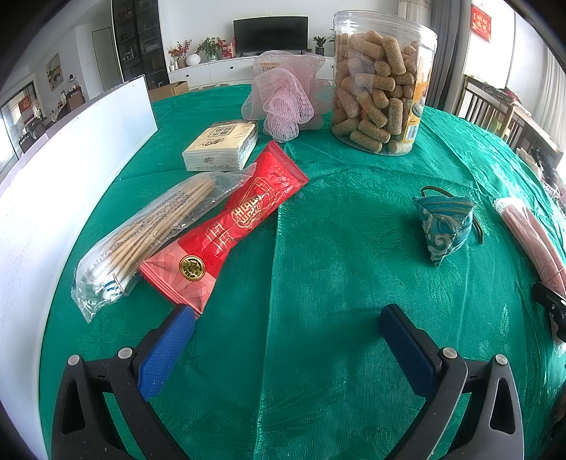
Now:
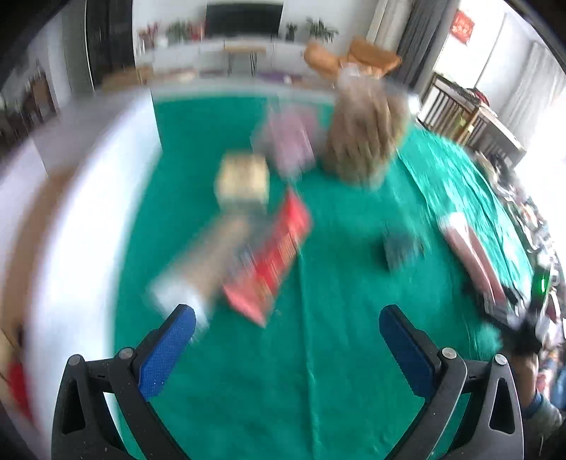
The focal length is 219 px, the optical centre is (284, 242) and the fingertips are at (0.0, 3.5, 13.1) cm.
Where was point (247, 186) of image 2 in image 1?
[220, 147]
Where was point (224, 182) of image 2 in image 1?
[195, 144]
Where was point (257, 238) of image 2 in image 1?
[215, 201]
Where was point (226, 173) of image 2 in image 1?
[202, 137]
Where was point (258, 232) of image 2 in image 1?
[219, 194]
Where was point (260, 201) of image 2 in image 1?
[235, 161]
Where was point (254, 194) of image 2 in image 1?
[227, 154]
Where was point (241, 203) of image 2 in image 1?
[211, 166]
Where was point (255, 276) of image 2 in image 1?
[186, 247]
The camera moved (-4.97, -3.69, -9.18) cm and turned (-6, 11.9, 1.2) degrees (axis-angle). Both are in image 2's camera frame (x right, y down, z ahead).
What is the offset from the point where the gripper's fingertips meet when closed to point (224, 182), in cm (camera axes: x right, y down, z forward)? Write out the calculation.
Match in image 1: (195, 144)
Lens distortion: too large to triangulate
Depth ~ 24.0 cm
Right of the camera ~ -7.1 cm
Down from the camera ~ -7.0 cm
From the fingertips = (right, down, depth) - fingertips = (-7.1, -7.0, 24.0) - (0.0, 3.5, 13.1) = (-7.1, -10.5, 10.9) cm
Would closing now pinch that exact spot? no
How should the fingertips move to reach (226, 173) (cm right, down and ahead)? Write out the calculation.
Match in image 1: (202, 137)
Lens distortion: too large to triangulate
Depth ~ 24.8 cm
Right of the camera ~ -7.0 cm
Down from the camera ~ -8.3 cm
From the fingertips = (right, down, depth) - fingertips = (-7.0, -8.3, 24.8) - (0.0, 3.5, 13.1) = (-7.0, -11.8, 11.7) cm
Would closing now pinch that exact spot? no
